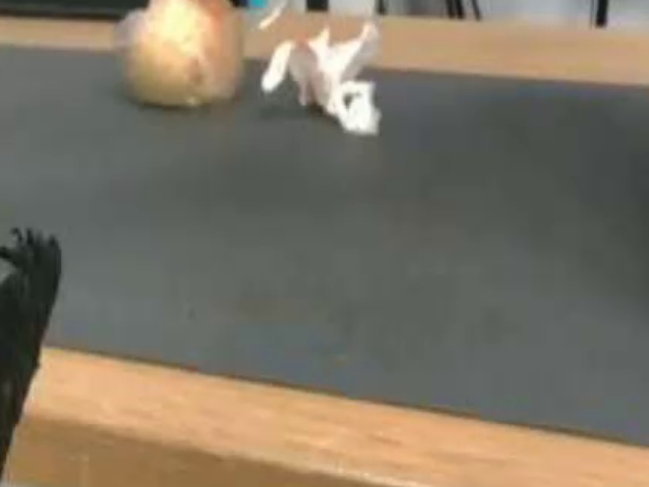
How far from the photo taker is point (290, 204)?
385 millimetres

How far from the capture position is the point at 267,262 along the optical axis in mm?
335

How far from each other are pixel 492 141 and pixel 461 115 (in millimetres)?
45

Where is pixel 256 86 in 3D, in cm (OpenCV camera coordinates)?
(-5.1, -8.8, 55.4)

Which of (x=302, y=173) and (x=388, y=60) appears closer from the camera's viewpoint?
(x=302, y=173)

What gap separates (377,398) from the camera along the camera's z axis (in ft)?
0.85

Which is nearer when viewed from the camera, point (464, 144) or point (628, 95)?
point (464, 144)

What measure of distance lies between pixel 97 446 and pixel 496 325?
0.506 ft

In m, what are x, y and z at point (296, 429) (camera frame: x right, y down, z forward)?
(-0.010, 0.047, 0.250)

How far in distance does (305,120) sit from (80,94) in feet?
0.57

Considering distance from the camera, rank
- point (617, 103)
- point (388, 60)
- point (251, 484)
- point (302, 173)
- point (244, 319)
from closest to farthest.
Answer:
point (251, 484)
point (244, 319)
point (302, 173)
point (617, 103)
point (388, 60)

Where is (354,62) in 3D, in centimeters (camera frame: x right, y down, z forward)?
(1.9, -9.1, 49.9)

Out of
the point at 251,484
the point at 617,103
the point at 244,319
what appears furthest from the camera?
the point at 617,103

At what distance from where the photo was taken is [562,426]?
0.25m

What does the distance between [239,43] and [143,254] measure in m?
0.22

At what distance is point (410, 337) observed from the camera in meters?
0.29

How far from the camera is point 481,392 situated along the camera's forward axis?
0.26 metres

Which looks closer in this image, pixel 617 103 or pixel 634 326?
pixel 634 326

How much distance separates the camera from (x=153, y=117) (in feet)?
1.65

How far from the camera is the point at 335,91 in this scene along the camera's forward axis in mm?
487

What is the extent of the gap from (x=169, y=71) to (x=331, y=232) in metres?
0.19

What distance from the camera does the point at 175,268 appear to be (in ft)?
1.08

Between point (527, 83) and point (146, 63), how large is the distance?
28.3 centimetres
